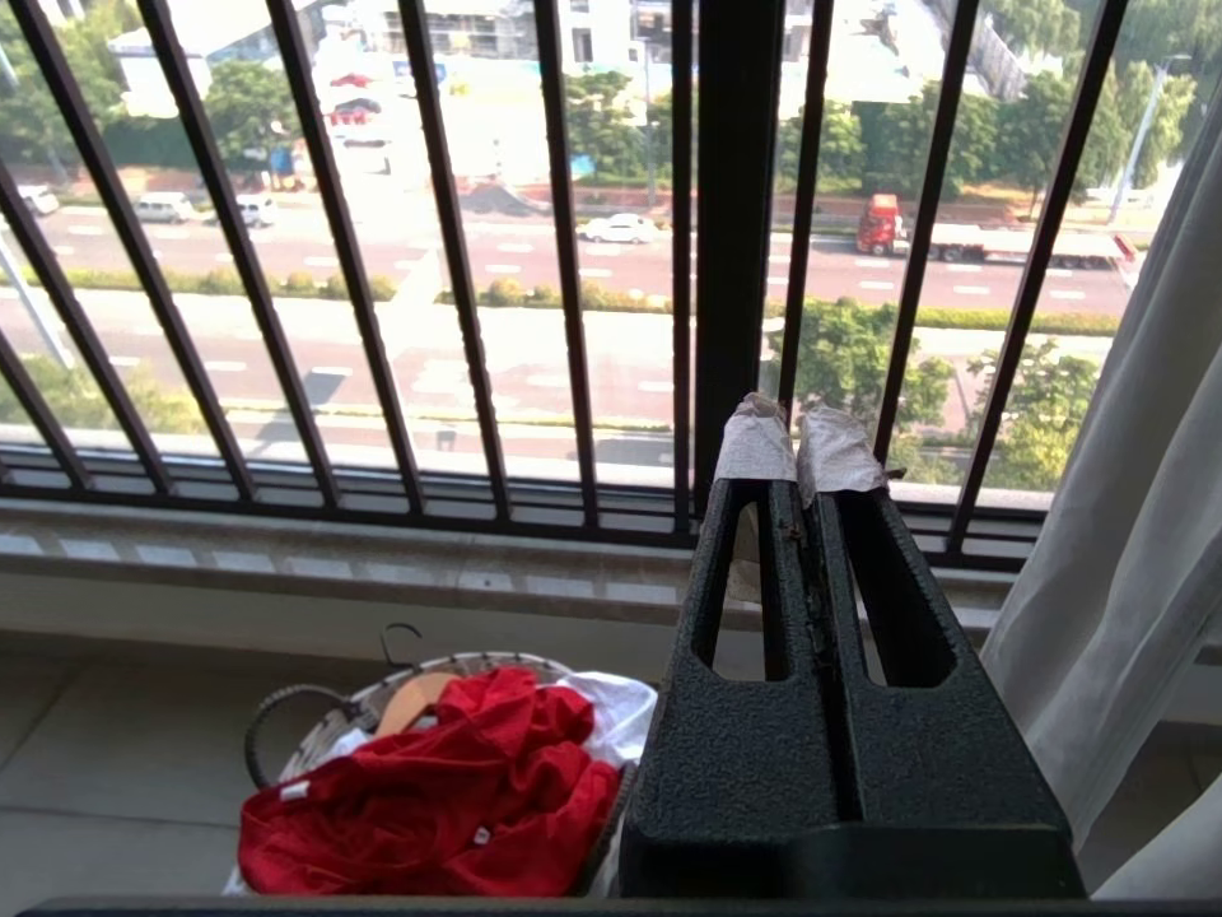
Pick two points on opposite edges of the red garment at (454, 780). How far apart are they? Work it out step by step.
Physical size ≈ 27.1 cm
Edge pixels: (298, 780), (618, 782)
Size in the image = √((618 - 298)² + (782 - 780)²) = 320 px
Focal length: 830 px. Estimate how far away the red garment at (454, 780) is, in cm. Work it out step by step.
Depth = focal length × physical size / size in the image = 830 × 27.1 / 320 = 70.3 cm
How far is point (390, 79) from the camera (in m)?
0.868
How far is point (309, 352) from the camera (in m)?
1.130
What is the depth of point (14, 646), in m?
1.429
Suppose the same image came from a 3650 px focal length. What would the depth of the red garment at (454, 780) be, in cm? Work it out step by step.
Depth = focal length × physical size / size in the image = 3650 × 27.1 / 320 = 309.1 cm
